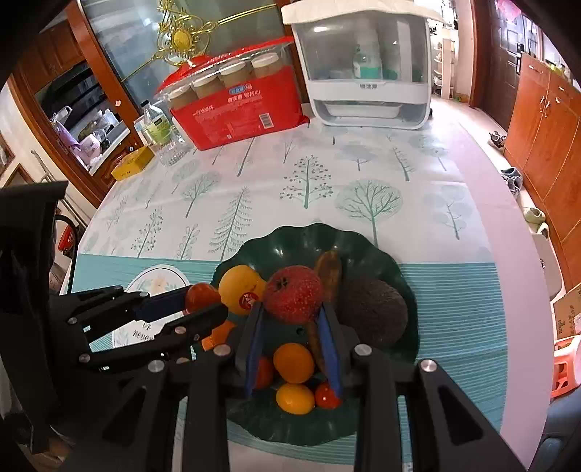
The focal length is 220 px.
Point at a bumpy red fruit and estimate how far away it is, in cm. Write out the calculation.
Location: (293, 294)
Opposite edges: (282, 322), (305, 266)
Apparent size = √((305 - 282)² + (322 - 266)²) = 61 px
Physical size ≈ 3.2 cm
Distance = focal length · physical size / apparent size = 220 · 3.2 / 61 = 11.5 cm
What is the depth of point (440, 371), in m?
0.06
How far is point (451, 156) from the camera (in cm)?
31.1
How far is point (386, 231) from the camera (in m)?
0.27
